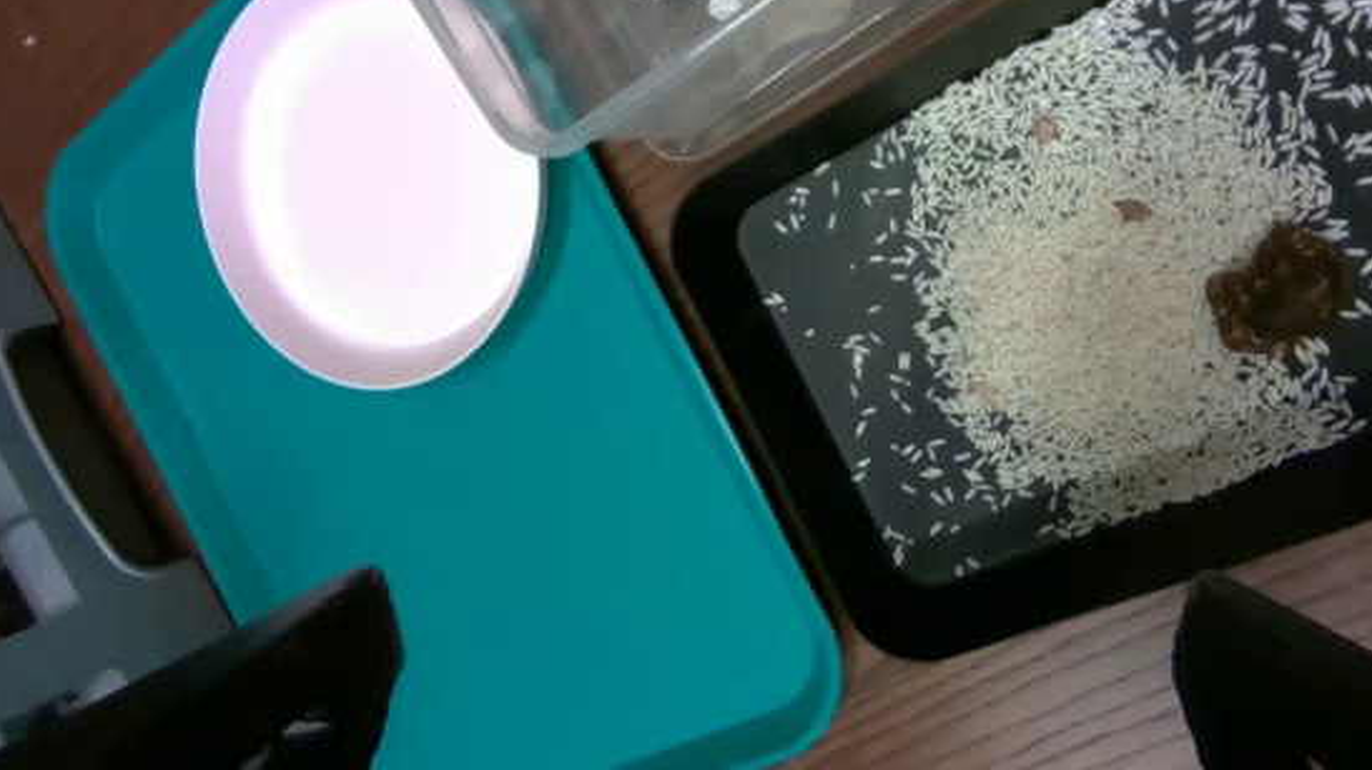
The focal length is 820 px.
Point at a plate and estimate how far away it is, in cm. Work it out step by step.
Position in the image: (369, 191)
Edge pixels: (230, 27), (475, 348)
Apparent size = sqrt((475 - 230)**2 + (348 - 27)**2) = 404 px
Actual size ~ 18.3 cm
Distance from the camera = focal length * actual size / apparent size = 820 * 18.3 / 404 = 37.1 cm
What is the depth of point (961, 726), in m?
0.323
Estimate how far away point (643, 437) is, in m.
0.346
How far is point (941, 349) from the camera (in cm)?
30.3
